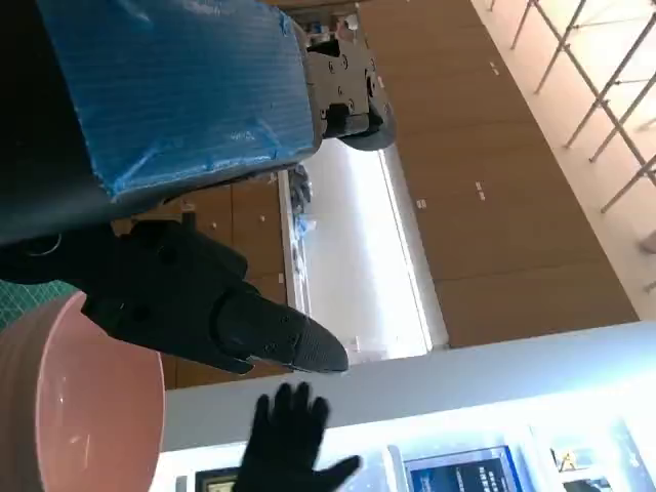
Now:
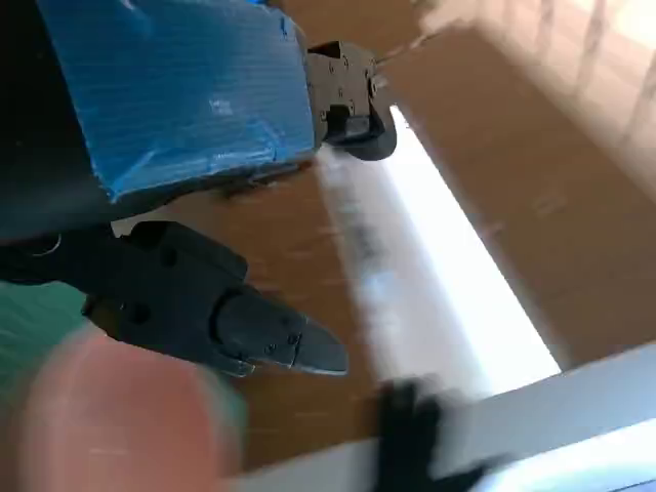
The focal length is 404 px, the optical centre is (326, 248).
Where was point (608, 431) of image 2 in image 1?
[460, 405]
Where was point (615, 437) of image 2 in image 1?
[464, 411]
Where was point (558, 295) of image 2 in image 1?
[451, 279]
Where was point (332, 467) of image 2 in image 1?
[206, 395]
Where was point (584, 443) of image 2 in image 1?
[439, 412]
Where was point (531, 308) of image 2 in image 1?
[425, 284]
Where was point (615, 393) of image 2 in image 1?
[475, 375]
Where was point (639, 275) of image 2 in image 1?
[519, 278]
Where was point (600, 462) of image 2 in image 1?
[444, 428]
